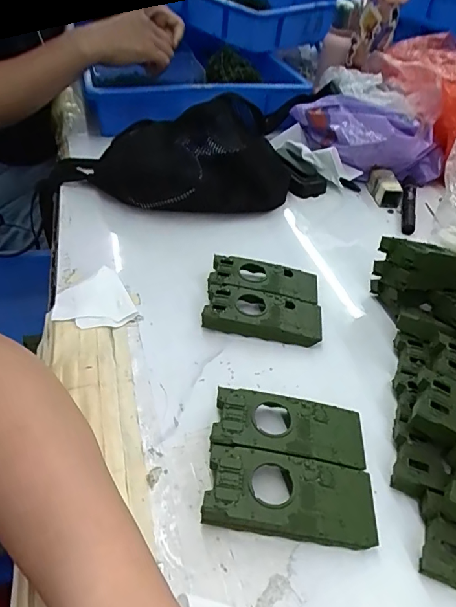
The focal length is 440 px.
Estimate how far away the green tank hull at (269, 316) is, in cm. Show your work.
Opposite edges: (203, 307), (321, 328)
True size: about 10.8 cm
Apparent size = sqrt((321 - 203)^2 + (328 - 307)^2) = 120 px
Distance = focal length * true size / apparent size = 440 * 10.8 / 120 = 39.6 cm
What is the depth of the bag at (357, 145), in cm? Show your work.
Opposite edges: (291, 115), (442, 165)
True size: about 22.3 cm
Apparent size = sqrt((442 - 291)^2 + (165 - 115)^2) = 159 px
Distance = focal length * true size / apparent size = 440 * 22.3 / 159 = 61.7 cm
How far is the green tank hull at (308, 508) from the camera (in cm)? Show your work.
Opposite edges: (204, 493), (375, 522)
True size: about 10.9 cm
Apparent size = sqrt((375 - 204)^2 + (522 - 493)^2) = 173 px
Distance = focal length * true size / apparent size = 440 * 10.9 / 173 = 27.7 cm
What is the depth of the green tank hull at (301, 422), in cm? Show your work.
Opposite edges: (212, 426), (364, 454)
True size: about 10.9 cm
Apparent size = sqrt((364 - 212)^2 + (454 - 426)^2) = 155 px
Distance = focal length * true size / apparent size = 440 * 10.9 / 155 = 30.9 cm
